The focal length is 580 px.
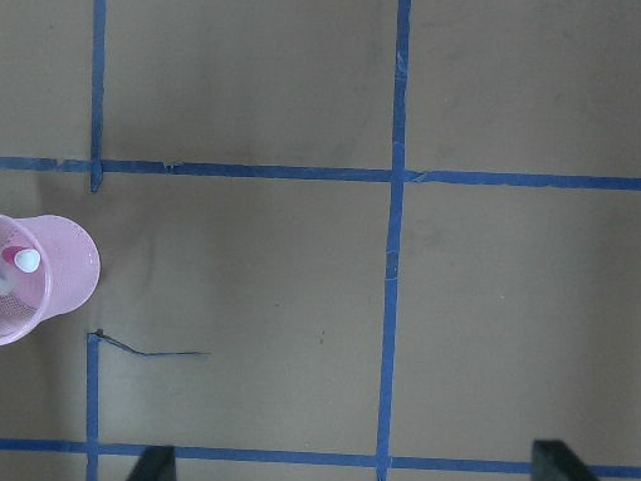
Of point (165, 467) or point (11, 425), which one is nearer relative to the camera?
point (165, 467)

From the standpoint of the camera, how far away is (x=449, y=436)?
19.36 inches

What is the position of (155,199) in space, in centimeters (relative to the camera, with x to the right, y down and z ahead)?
(-13.6, -3.4, 47.9)

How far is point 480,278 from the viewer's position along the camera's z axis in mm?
483

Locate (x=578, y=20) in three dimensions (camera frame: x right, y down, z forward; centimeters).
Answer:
(20.5, -17.4, 46.9)

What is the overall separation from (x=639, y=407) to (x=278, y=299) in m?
0.313

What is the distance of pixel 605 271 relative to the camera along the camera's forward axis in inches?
18.98

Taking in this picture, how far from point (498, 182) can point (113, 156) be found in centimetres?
31.4

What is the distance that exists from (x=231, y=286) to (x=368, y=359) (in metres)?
0.129

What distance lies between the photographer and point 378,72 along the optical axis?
472 mm

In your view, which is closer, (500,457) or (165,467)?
(165,467)

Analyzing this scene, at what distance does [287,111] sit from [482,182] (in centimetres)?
16.8

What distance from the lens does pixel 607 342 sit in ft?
1.595

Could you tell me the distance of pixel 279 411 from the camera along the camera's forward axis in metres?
0.491

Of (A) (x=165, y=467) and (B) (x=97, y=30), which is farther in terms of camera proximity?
(B) (x=97, y=30)

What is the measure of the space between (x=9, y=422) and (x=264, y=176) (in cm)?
30.4

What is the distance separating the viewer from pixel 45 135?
0.475 m

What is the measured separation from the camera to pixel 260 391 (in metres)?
0.490

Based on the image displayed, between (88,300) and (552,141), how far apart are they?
0.402 meters

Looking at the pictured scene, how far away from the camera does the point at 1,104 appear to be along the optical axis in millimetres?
473

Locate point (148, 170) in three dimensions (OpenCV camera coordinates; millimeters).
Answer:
(-141, -58, 477)
